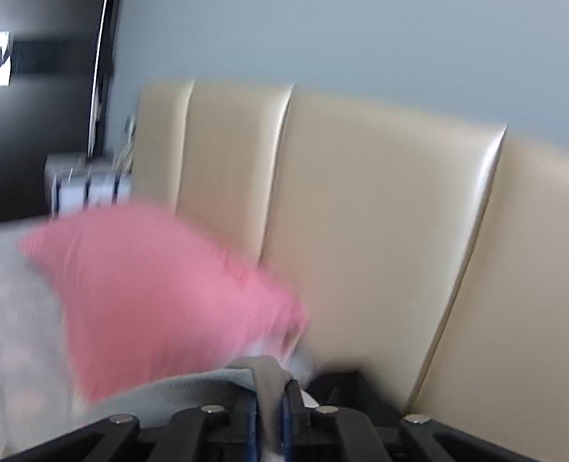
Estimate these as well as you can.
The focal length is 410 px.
Estimate how far the point at (199,90) lies from the point at (24,23) in the physical scene. Use centimetres. Answer in a sentence.
=> The distance from the point at (24,23) to the point at (199,90) is 143.7 cm.
Give the depth of the point at (465,239) relative to the camera. Use centimetres. Tell me briefly.
=> The camera depth at the point at (465,239) is 55.6 cm.
Give me the range from the camera to the point at (211,171). Use centimetres. Answer in a sentence.
=> The camera's distance to the point at (211,171) comes out to 108.1 cm.
